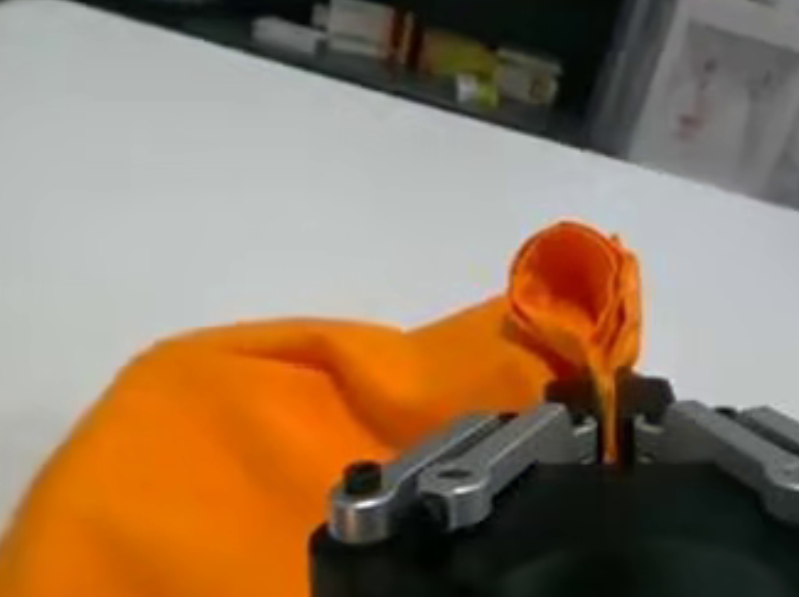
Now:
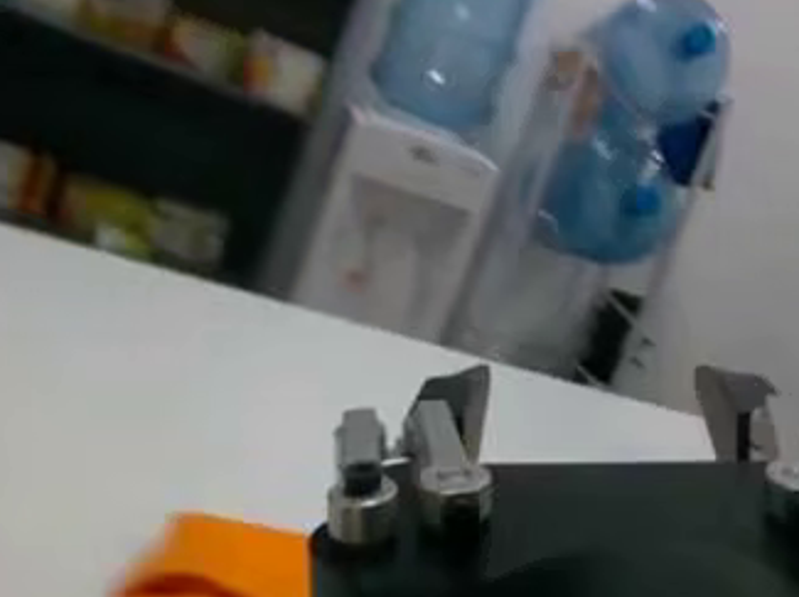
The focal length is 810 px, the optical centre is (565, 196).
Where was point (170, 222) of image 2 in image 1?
[513, 68]
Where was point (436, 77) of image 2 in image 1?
out of view
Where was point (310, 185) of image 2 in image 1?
[639, 30]
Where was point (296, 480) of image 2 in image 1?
[788, 372]
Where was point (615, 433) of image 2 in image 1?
out of view
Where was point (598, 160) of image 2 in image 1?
out of view
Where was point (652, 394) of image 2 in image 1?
out of view
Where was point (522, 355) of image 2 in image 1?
out of view
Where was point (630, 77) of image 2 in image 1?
out of view
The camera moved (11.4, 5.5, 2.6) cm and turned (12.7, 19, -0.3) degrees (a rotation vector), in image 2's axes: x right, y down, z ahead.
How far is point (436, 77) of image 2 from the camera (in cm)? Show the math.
Same point in image 1: out of view, so can't triangulate
Estimated depth: about 159.8 cm
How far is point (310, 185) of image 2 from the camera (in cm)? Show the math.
Same point in image 1: (639, 30)
Lens distortion: small
With the camera's turn undone = (639, 30) rotated by (-12.7, -19, 0.3) degrees = (367, 211)
Disparity in x = 367 - 310 = 57 px
Pixels from centre = 367 - 565 = -198 px
Depth = (focal length * move right - pixels from centre * move ahead) / disparity = (810 * 11.4 - (-198) * 2.6) / 57 = (9234 - (-514.8)) / 57 = 9748.8 / 57 = 171.0 cm
